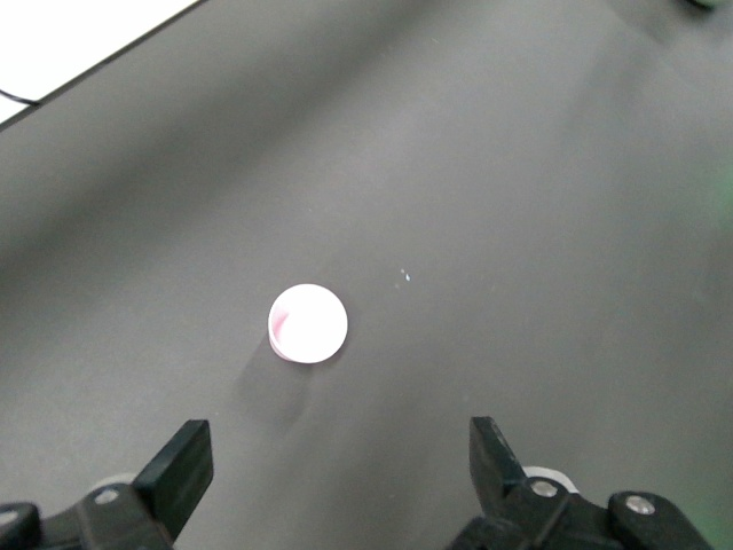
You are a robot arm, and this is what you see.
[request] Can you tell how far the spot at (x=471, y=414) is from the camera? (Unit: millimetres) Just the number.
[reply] 544
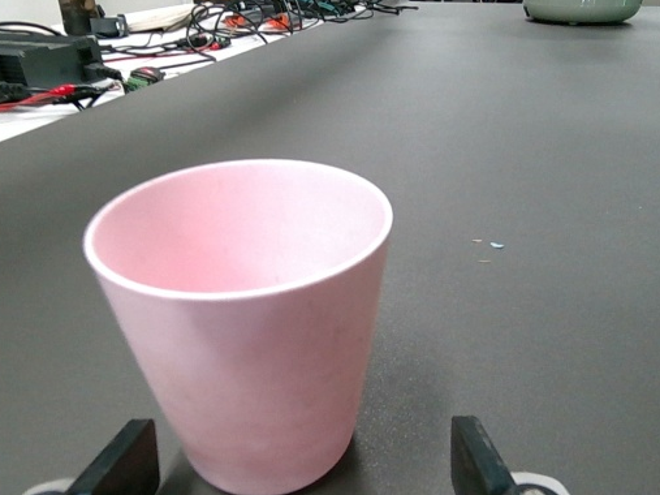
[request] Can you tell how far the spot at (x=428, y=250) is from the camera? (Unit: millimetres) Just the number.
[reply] 269
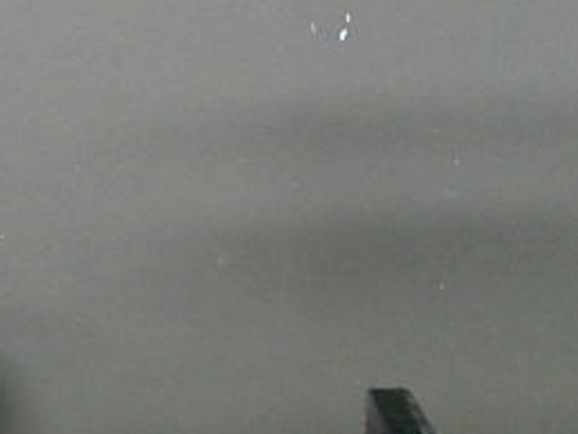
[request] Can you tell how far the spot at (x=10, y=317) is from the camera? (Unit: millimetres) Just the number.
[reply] 573
